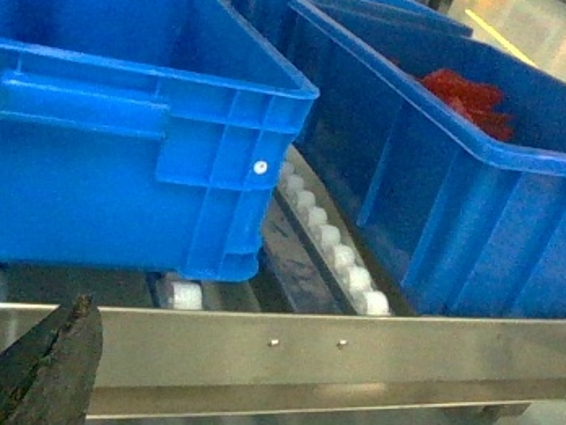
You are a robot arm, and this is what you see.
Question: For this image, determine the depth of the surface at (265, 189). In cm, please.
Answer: The camera is 50 cm from the surface at (265, 189).

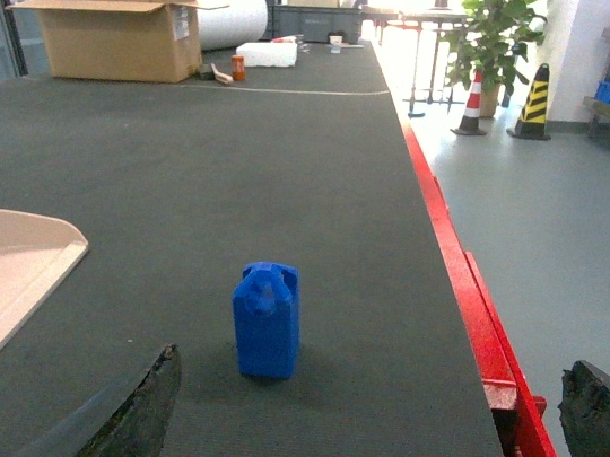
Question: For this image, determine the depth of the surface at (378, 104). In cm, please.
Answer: The camera is 130 cm from the surface at (378, 104).

